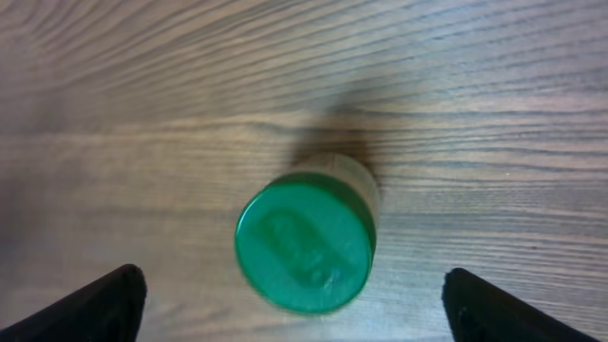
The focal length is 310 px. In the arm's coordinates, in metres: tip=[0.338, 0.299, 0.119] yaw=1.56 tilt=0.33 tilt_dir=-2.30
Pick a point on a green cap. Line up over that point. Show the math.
Green cap: pixel (305, 237)
Where the gripper would land: (325, 231)
Error right in the picture ≈ -0.008 m
Error up in the picture ≈ -0.004 m
Picture right, in the arm's axes = (cos(yaw), sin(yaw)) = (cos(1.56), sin(1.56)) = (0.011, 1.000)
Picture up, in the arm's axes = (-sin(yaw), cos(yaw)) = (-1.000, 0.011)
Move = error right · picture right + error up · picture up = -0.008 · (0.011, 1.000) + (-0.004) · (-1.000, 0.011) = (0.004, -0.008) m
New position = tip + move = (0.338, 0.299) + (0.004, -0.008) = (0.342, 0.291) m
Length of the move = √(0.004² + (-0.008)²) = 0.009 m
Lined up to begin with (within 0.02 m)? 0.009 < 0.02, so yes
